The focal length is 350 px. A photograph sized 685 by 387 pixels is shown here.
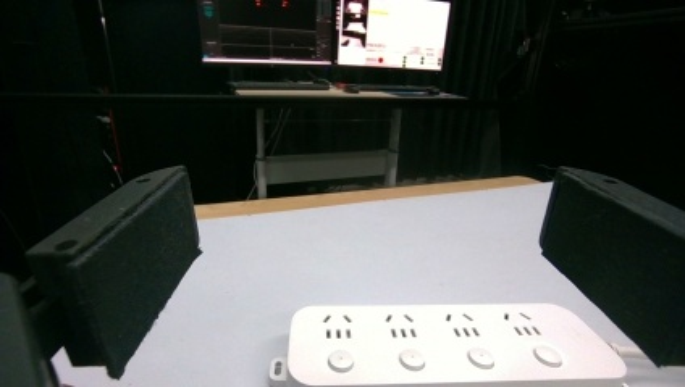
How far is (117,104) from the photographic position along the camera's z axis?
0.999 metres

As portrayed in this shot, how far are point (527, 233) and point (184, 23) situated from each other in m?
1.923

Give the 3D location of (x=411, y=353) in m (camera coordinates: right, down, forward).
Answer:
(0.042, 0.096, 0.206)

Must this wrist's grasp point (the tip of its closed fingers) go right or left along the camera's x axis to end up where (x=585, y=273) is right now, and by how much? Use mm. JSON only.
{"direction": "right", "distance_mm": 47}

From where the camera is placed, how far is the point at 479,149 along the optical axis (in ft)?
9.233

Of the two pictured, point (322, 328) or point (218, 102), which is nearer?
point (322, 328)

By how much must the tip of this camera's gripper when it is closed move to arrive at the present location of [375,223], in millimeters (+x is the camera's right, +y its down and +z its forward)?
(35, 33, 345)

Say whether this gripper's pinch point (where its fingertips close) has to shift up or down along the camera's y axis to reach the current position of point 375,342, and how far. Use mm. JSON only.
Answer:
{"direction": "down", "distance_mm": 86}

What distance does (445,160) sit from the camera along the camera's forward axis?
282.7 cm

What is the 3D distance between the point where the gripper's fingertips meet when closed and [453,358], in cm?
14.3

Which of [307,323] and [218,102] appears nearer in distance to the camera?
[307,323]

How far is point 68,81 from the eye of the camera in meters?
1.228

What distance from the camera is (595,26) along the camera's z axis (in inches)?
48.99

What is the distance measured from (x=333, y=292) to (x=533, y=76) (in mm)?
1503

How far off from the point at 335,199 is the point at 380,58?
57.84 inches

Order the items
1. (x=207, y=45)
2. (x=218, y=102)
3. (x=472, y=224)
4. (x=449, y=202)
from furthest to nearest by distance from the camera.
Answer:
(x=207, y=45) → (x=218, y=102) → (x=449, y=202) → (x=472, y=224)

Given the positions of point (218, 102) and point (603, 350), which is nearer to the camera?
point (603, 350)

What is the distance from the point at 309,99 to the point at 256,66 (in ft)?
1.939

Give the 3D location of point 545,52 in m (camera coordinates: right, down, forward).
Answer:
(0.844, -0.581, 1.433)

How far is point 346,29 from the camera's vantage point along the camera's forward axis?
172.9 centimetres

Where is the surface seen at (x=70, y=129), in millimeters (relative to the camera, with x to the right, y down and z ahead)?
(-950, -222, 1218)

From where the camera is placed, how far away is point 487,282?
338mm

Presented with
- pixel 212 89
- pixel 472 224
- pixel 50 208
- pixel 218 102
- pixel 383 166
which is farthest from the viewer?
pixel 383 166

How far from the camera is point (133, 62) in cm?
180.0

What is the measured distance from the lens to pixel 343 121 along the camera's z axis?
7.823 feet

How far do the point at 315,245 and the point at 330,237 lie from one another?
27mm

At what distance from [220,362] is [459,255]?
0.265 m
